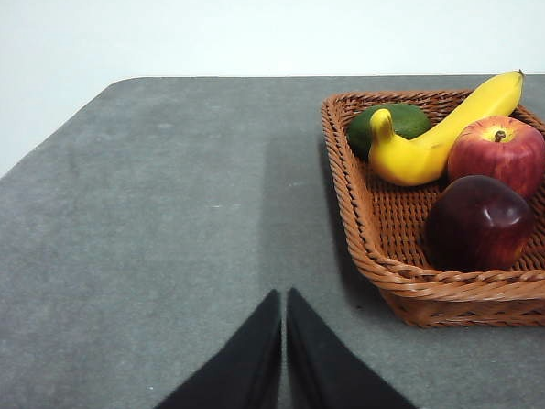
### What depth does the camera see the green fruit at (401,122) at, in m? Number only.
0.388

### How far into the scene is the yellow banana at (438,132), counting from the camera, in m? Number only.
0.366

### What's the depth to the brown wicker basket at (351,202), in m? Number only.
0.266

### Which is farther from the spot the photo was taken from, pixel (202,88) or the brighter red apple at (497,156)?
pixel (202,88)

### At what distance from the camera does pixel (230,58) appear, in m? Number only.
0.682

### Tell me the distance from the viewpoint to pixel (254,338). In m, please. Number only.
0.092

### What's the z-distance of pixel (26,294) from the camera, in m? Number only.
0.291

